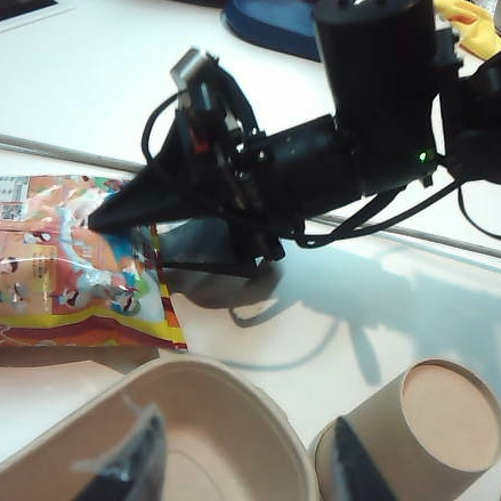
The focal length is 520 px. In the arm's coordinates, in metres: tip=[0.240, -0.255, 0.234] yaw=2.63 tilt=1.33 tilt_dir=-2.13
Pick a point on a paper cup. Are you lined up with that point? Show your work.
Paper cup: at (430, 429)
Where the gripper would land, going straight down: below the image
Gap right in the image ≈ 0.094 m
Gap up in the image ≈ 0.064 m
Image right, in the arm's axes = (cos(yaw), sin(yaw)) = (cos(2.63), sin(2.63)) = (-0.872, 0.490)
Image up, in the arm's axes = (-sin(yaw), cos(yaw)) = (-0.490, -0.872)
Move = gap right · image right + gap up · image up = 0.094 · (-0.872, 0.490) + 0.064 · (-0.490, -0.872) = (-0.113, -0.010) m
Goal = tip + move = (0.240, -0.255) + (-0.113, -0.010) = (0.127, -0.265) m
Distance to move = √((-0.113)² + (-0.010)²) = 0.113 m
Lined up (within 0.02 m)? 0.113 ≥ 0.02, so no
